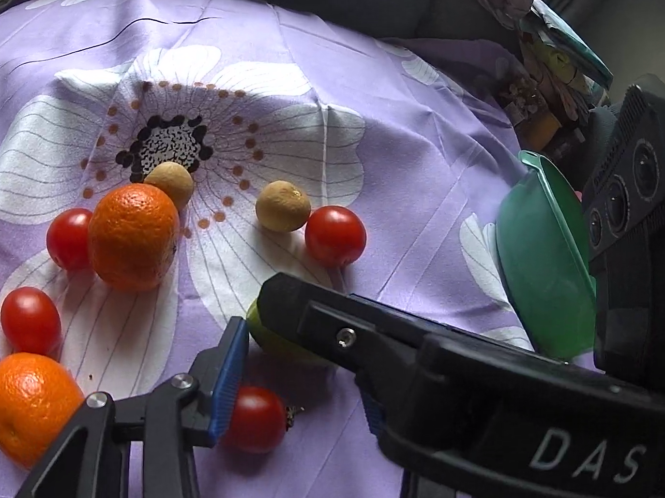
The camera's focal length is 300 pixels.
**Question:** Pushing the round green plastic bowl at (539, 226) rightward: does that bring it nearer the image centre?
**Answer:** No.

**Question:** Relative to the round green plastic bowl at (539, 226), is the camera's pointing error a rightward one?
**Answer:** No.

